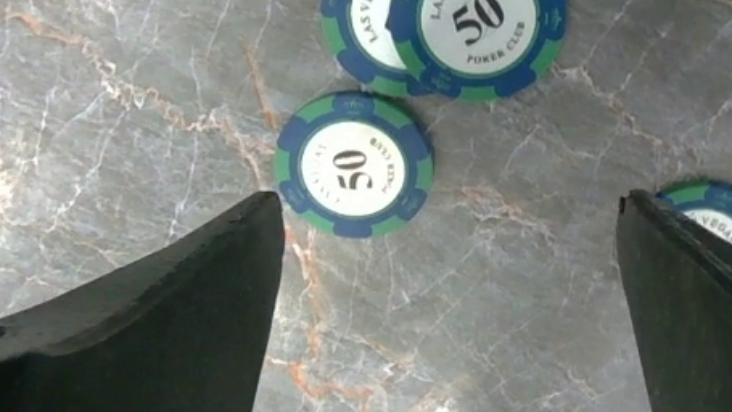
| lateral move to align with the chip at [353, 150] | 0.024 metres to the left |
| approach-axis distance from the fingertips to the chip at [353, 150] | 0.023 metres |
